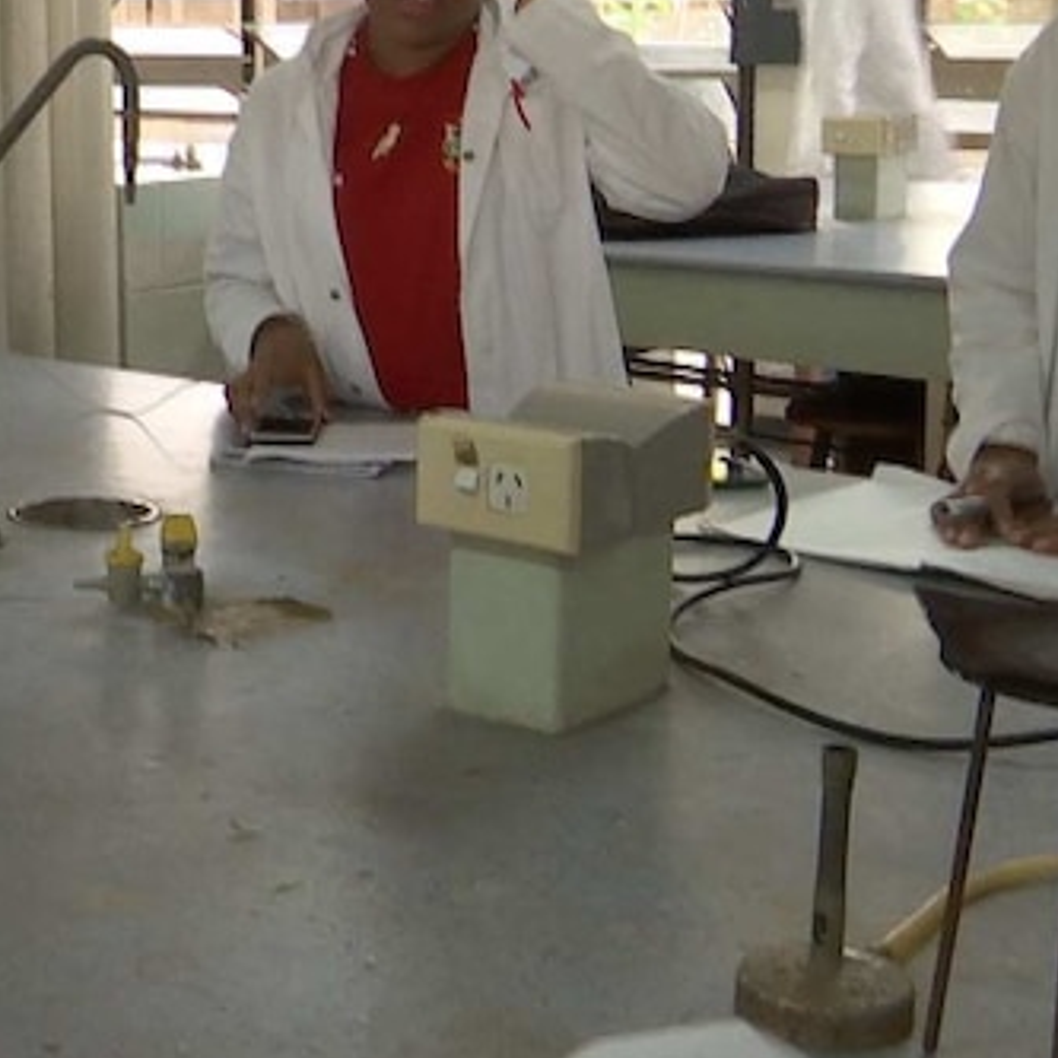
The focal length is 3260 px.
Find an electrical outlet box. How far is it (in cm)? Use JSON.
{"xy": [563, 468], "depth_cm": 206.9}
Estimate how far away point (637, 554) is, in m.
2.16
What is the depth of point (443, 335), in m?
3.19
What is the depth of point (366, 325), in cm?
319.5
